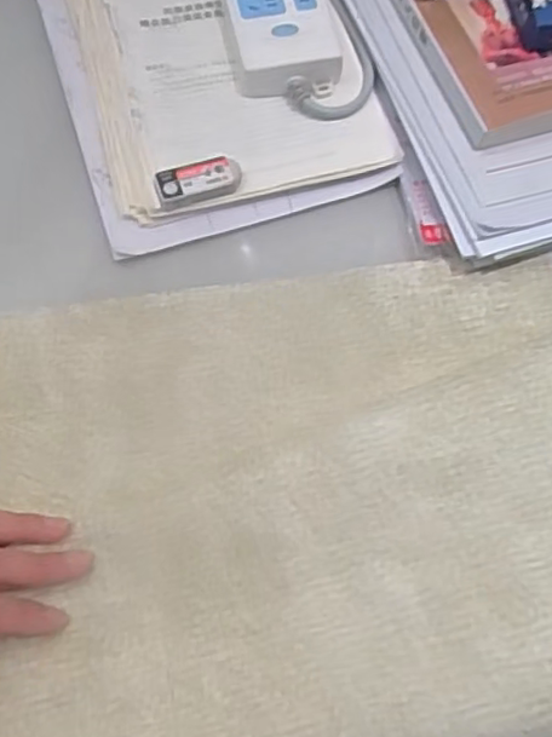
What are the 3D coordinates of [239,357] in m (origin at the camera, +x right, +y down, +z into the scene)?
(-0.024, -0.007, 0.483)

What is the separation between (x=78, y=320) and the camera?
1.594ft

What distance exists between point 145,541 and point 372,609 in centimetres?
12.4

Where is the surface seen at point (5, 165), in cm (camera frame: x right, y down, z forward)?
(-21.4, -16.1, 58.1)

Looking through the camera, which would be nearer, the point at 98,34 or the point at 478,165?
the point at 478,165

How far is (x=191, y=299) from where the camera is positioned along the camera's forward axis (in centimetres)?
49.7

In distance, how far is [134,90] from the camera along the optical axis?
21.36 inches

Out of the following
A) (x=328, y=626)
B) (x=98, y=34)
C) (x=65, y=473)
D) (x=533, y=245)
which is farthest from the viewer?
(x=98, y=34)

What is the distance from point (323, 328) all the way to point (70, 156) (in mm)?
249

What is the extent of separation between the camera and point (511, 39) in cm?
52.2

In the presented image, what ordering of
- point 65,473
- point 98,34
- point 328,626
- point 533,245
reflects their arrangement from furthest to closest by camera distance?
point 98,34 → point 533,245 → point 65,473 → point 328,626

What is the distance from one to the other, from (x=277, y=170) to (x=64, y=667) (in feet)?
1.104

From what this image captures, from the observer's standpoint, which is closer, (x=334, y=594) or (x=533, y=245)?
(x=334, y=594)

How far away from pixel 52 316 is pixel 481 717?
0.329 metres

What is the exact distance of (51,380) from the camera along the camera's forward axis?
47.2 cm

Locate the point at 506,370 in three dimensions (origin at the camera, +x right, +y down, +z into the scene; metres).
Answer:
(0.128, 0.001, 0.430)

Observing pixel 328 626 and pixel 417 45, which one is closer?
pixel 328 626

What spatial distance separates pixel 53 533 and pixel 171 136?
0.278 metres

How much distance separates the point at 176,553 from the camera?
414 mm

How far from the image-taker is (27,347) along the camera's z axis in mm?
478

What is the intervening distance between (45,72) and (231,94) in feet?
0.465

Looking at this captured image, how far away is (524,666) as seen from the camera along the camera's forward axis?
14.65 inches

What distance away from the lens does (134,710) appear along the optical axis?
37.5 centimetres
